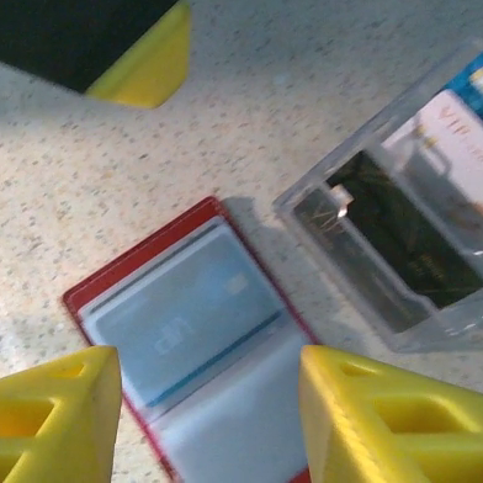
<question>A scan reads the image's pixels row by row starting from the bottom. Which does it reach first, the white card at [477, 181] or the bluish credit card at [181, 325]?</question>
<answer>the bluish credit card</answer>
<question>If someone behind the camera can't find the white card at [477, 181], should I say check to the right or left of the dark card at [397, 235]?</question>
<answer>right</answer>
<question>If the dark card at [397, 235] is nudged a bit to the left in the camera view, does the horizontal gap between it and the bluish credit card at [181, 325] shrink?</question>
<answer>yes</answer>
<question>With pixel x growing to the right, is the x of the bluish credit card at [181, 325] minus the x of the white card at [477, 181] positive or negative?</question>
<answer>negative</answer>
